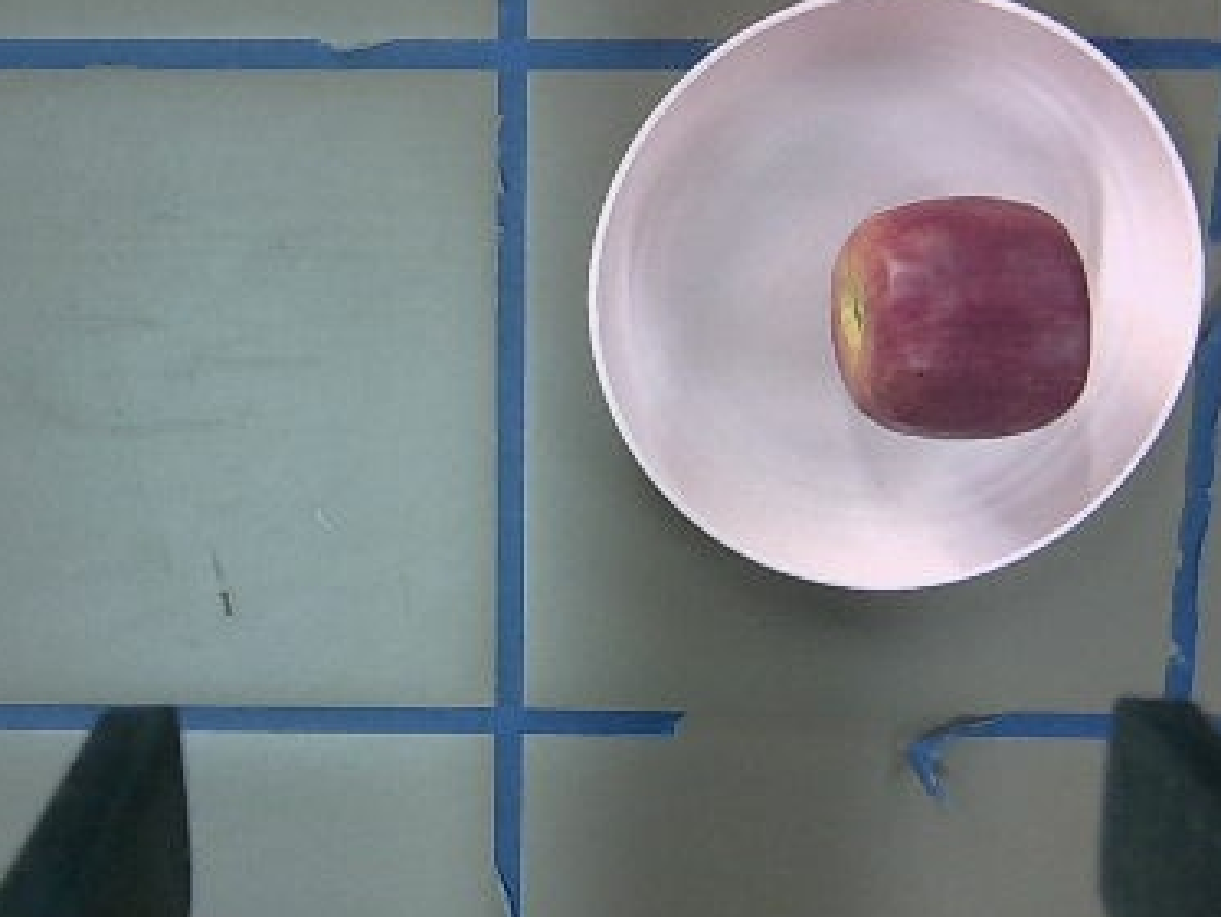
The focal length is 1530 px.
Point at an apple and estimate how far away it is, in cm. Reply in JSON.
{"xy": [957, 293], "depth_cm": 44.3}
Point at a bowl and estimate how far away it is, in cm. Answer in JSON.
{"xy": [849, 106], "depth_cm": 50.0}
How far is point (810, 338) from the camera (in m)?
0.515
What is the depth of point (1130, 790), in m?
0.138
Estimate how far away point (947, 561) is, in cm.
51.1
